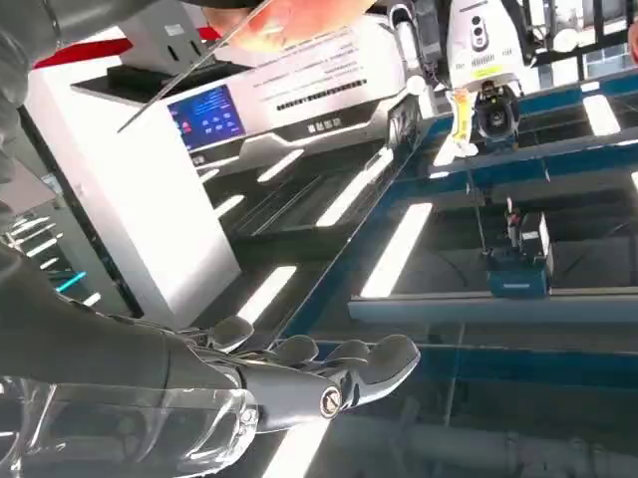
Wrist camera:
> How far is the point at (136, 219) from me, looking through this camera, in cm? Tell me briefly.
The depth of the point at (136, 219) is 371.6 centimetres.
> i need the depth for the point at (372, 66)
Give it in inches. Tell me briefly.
The estimated depth of the point at (372, 66) from the camera is 355.9 inches.
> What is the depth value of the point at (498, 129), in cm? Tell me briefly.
The depth of the point at (498, 129) is 204.2 centimetres.
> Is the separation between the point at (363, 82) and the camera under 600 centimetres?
no
